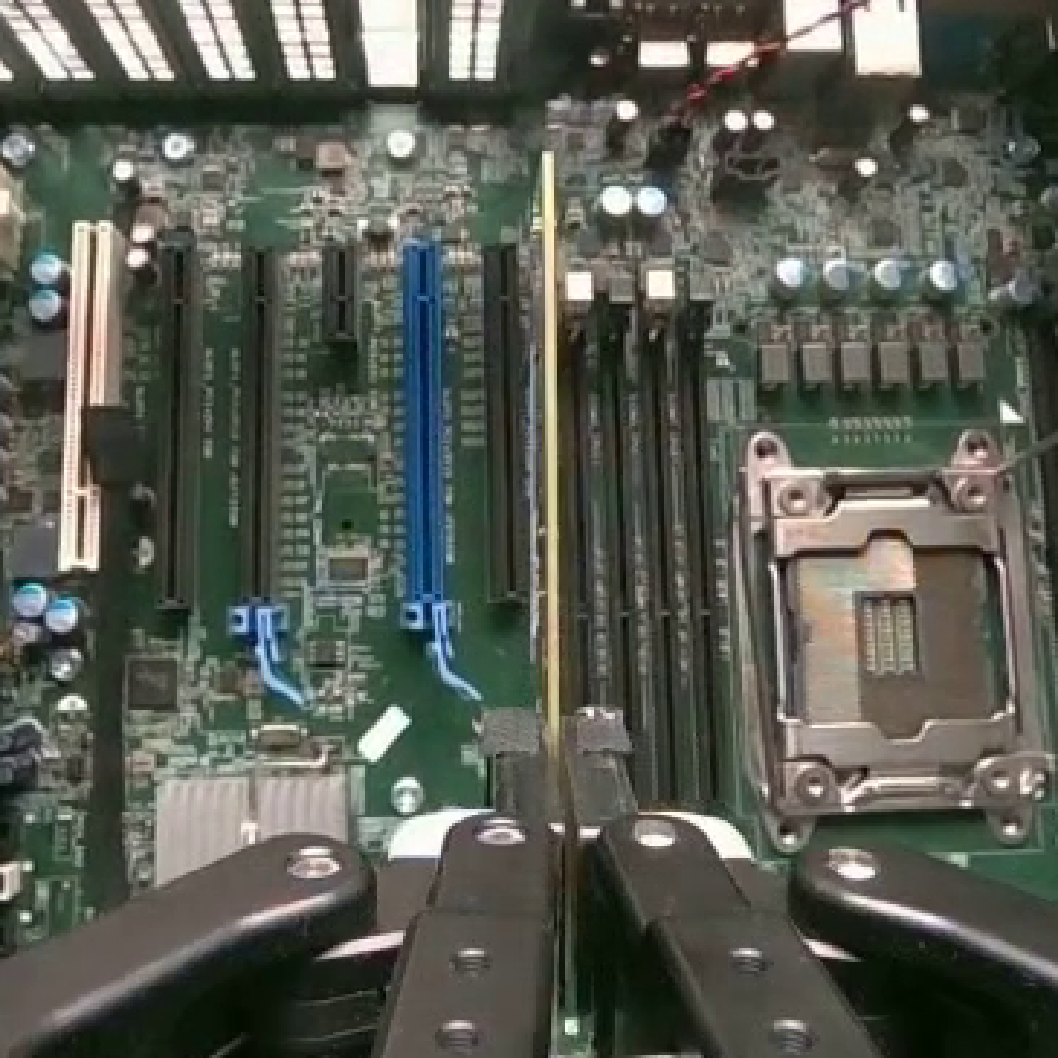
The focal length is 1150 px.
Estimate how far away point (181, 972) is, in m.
0.085
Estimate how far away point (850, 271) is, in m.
0.296
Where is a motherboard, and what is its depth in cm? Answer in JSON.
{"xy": [273, 424], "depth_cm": 28.3}
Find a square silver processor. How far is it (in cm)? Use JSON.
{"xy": [891, 700], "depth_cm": 28.2}
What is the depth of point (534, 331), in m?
0.292
